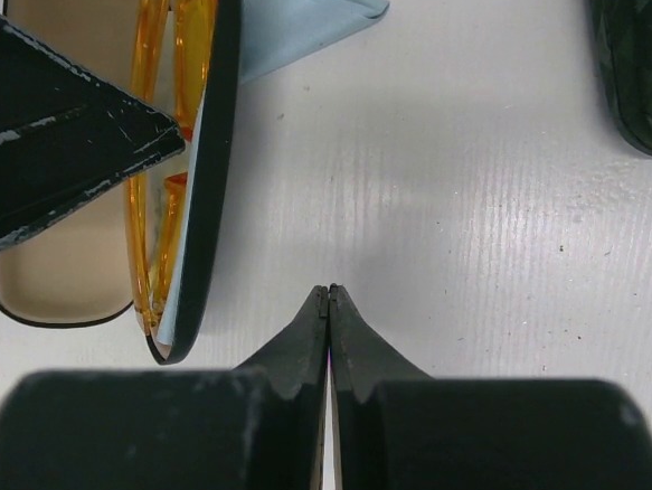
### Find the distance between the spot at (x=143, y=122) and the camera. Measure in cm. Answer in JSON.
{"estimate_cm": 14.7}

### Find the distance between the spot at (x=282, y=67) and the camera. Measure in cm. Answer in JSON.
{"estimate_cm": 19.2}

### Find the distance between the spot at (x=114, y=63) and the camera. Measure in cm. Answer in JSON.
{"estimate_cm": 19.0}

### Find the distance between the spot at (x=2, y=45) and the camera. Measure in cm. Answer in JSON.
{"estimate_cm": 11.3}

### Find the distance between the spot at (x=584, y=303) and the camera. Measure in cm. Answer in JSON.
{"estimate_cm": 17.4}

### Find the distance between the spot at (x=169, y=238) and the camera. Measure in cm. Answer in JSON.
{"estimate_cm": 17.9}

